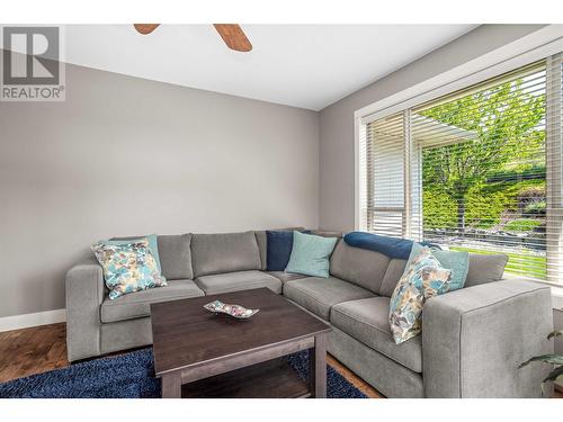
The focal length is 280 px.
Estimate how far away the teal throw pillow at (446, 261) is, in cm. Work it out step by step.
Opposite edges: (408, 258), (468, 271)
Real size ≈ 37.4 cm
Apparent size = √((468 - 408)² + (271 - 258)²) = 61 px
Distance from the camera = focal length · real size / apparent size = 280 · 37.4 / 61 = 171.7 cm
